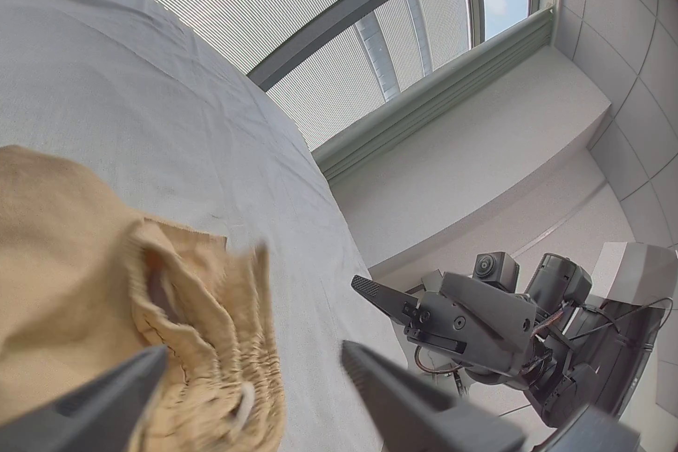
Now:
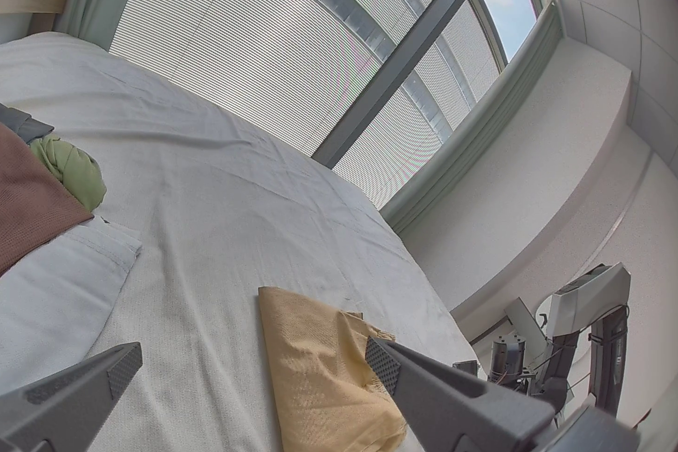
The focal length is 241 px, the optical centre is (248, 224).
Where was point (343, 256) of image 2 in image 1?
[235, 164]
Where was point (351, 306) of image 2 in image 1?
[216, 228]
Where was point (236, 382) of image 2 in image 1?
out of view
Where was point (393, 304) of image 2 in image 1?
[297, 243]
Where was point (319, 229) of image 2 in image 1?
[208, 123]
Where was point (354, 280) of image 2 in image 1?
[240, 196]
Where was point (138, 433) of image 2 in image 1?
out of view
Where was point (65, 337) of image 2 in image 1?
out of view
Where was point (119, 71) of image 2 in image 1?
out of view
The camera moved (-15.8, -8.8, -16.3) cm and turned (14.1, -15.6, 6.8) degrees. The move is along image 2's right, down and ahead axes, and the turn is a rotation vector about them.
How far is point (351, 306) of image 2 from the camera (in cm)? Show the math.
Match in image 1: (216, 228)
Lens distortion: too large to triangulate
Depth ≈ 45.2 cm
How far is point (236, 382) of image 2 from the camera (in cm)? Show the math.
Match in image 1: out of view, so can't triangulate
Depth ≈ 23.3 cm
